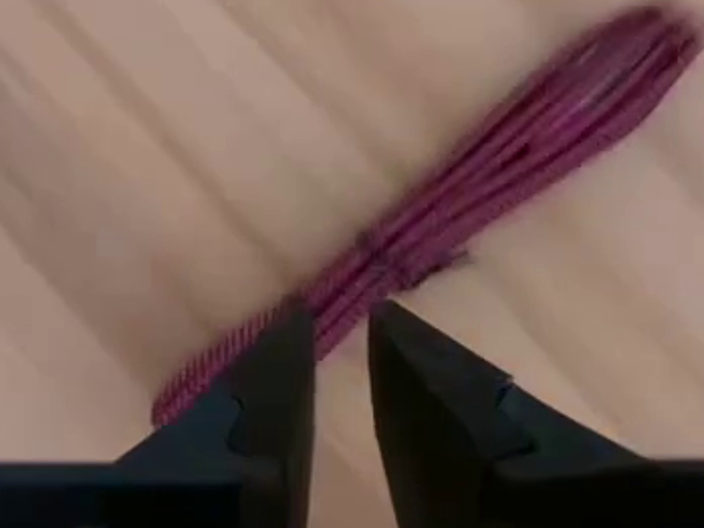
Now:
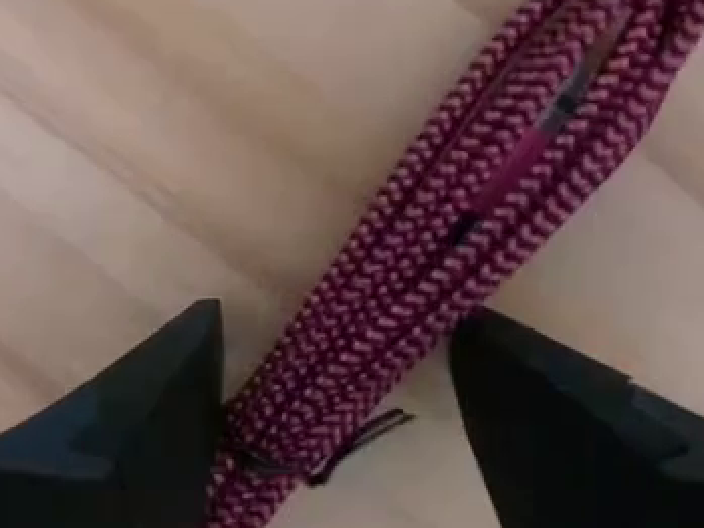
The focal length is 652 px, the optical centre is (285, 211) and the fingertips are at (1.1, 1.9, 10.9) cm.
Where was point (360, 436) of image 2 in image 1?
[444, 262]
